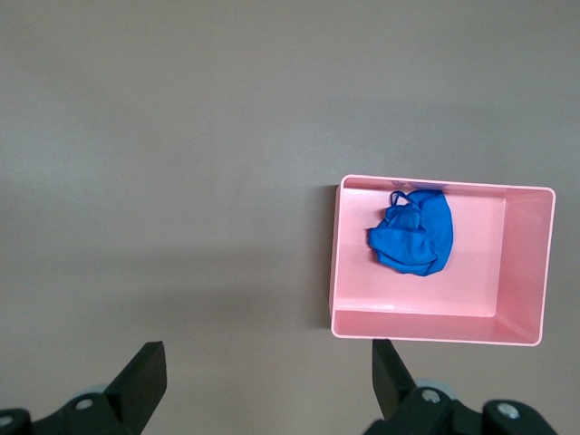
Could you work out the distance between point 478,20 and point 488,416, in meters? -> 0.695
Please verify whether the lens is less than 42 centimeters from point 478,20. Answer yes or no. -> no
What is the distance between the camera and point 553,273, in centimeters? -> 62.9
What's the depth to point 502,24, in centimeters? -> 60.1
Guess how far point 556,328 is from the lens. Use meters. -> 0.636
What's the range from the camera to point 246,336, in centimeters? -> 62.3
